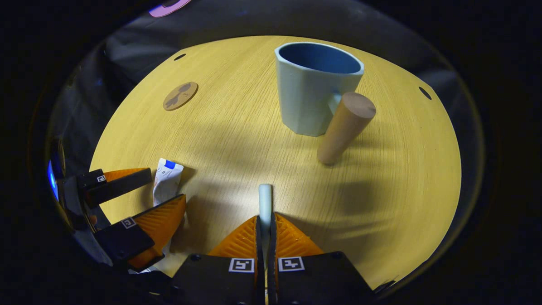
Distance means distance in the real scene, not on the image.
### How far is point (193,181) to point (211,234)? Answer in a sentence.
Taking depth into account, point (193,181) and point (211,234) are 8.0 cm apart.

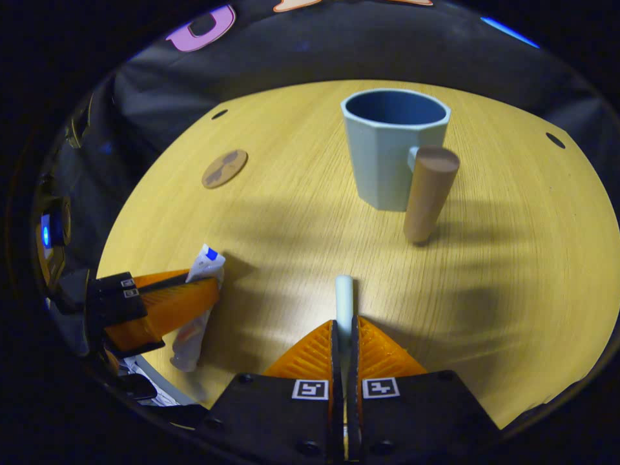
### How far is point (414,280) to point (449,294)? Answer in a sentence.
Taking depth into account, point (414,280) and point (449,294) are 3.3 cm apart.

